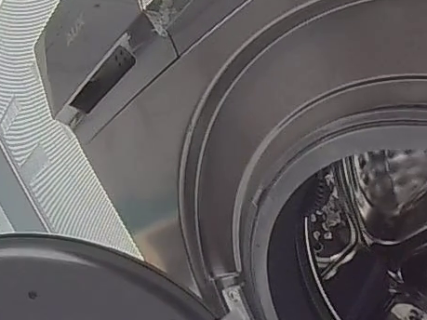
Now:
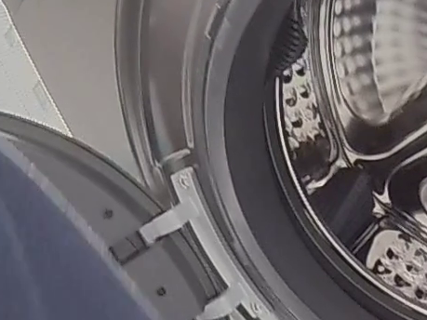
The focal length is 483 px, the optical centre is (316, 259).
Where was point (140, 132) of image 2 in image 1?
[197, 253]
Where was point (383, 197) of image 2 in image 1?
[397, 276]
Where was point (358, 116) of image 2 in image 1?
[376, 208]
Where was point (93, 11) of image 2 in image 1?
[158, 164]
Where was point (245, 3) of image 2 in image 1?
[282, 188]
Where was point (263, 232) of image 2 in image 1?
out of view
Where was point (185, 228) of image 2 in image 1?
out of view
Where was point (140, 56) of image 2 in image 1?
[198, 202]
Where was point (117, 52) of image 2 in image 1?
[179, 198]
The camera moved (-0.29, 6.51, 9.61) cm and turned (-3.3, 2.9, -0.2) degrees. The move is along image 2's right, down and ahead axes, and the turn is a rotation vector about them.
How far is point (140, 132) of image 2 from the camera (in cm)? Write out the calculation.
Same point in image 1: (197, 253)
Lens distortion: too large to triangulate
Depth by eye: about 34.2 cm
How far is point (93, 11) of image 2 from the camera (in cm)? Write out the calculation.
Same point in image 1: (158, 164)
Lens distortion: too large to triangulate
Depth by eye: about 29.0 cm
